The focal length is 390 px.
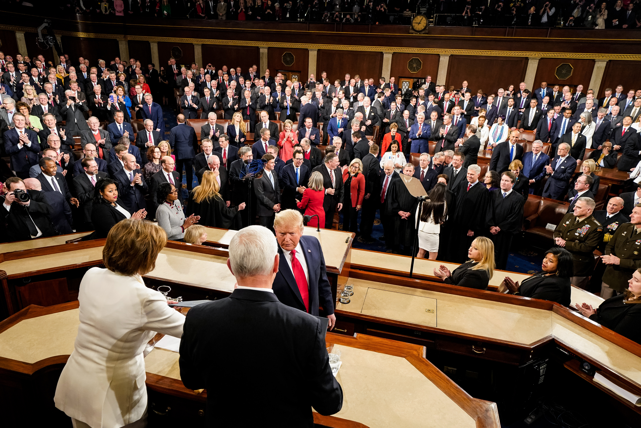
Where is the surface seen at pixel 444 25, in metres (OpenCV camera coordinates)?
(4.25, -6.49, 13.27)

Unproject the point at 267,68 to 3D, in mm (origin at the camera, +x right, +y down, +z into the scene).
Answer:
(-2047, -5625, 14984)

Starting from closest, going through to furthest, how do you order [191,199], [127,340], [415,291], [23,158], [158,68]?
[127,340] < [415,291] < [191,199] < [23,158] < [158,68]

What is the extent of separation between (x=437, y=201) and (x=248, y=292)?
12.3 feet

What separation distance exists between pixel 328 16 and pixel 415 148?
27.2 feet

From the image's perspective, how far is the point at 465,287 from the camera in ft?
10.4

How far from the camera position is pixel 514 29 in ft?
40.9

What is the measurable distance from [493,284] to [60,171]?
520 cm

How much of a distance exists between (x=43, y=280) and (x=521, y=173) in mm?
6117

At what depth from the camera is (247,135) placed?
340 inches

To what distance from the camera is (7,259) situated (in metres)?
3.22

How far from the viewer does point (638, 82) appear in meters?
12.0

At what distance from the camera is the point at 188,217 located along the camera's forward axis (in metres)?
4.06

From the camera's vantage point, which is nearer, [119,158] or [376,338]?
[376,338]

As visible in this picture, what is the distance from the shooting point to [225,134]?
6398 millimetres

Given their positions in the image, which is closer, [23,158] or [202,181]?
[202,181]

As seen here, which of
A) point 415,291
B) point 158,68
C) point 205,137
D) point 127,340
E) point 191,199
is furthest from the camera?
point 158,68

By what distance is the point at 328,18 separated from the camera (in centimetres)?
1409

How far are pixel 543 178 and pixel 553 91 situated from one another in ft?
19.1

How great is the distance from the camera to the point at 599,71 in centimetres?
1225

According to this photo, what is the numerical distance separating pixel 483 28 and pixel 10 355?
14.5 meters

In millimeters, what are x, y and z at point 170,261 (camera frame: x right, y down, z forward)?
(-1278, 408, 3293)

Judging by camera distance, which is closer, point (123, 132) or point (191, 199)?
point (191, 199)
